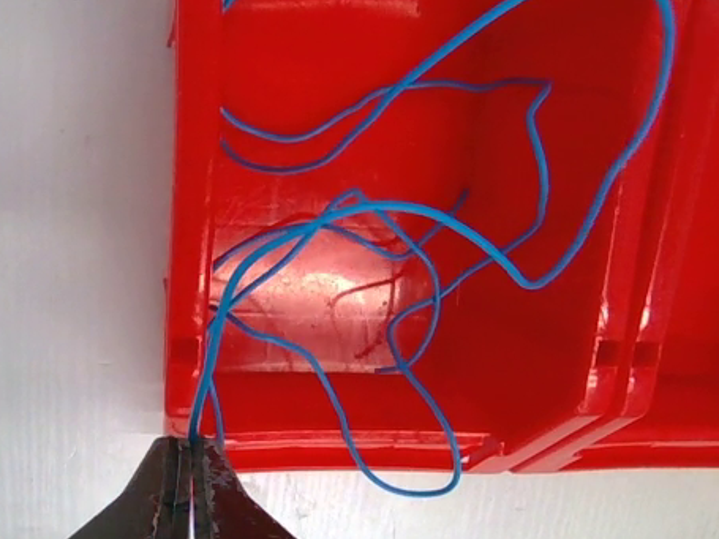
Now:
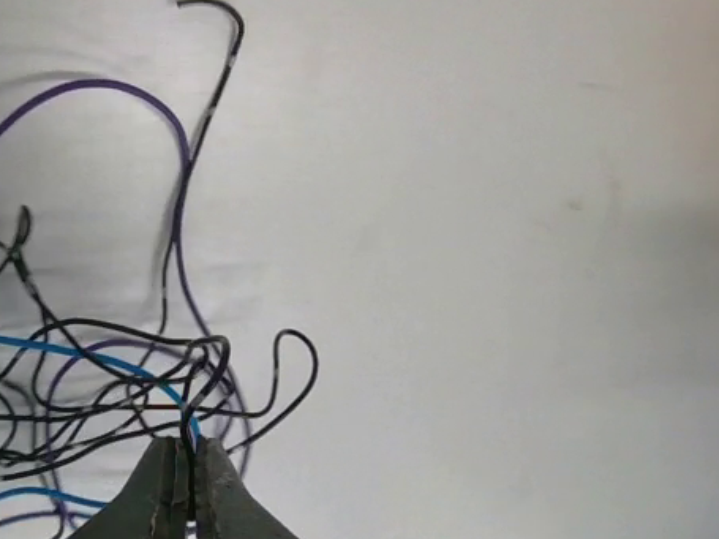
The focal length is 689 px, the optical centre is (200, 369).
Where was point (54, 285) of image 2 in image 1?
out of view
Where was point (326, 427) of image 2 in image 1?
out of view
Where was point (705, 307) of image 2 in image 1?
out of view
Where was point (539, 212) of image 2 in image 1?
out of view
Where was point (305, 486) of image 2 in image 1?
out of view
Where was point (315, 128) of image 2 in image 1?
out of view
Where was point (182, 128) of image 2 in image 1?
out of view
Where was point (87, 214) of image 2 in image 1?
out of view
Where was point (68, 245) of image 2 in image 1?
out of view
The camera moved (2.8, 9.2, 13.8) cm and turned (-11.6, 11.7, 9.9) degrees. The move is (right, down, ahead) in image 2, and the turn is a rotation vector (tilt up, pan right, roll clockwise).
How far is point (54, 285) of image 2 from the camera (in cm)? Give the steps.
In image 1: out of view, so can't triangulate
Estimated depth ≈ 18.3 cm
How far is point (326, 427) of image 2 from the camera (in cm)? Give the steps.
In image 1: out of view, so can't triangulate
Estimated depth ≈ 23.4 cm
